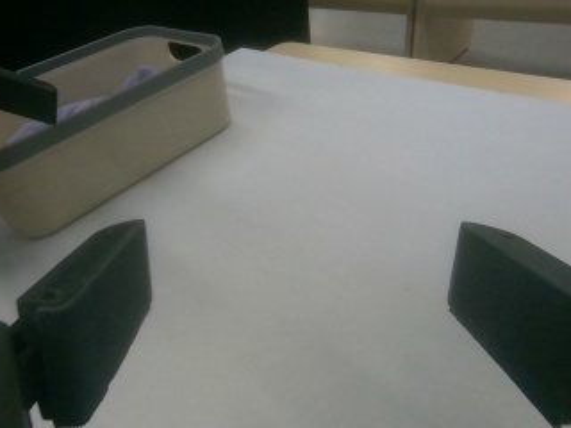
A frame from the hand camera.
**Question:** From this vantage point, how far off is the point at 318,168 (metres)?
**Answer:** The camera is 0.352m from the point at 318,168.

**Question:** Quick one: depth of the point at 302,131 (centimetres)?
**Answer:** It's 40.4cm away.

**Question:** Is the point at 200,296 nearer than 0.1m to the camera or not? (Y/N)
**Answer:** N

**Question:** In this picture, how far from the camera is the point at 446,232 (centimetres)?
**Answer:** Roughly 27.6cm from the viewpoint.

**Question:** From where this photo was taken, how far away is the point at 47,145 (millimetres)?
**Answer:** Looks like 289mm.

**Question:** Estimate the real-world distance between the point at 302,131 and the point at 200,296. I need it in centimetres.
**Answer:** I'd say 21.6cm.

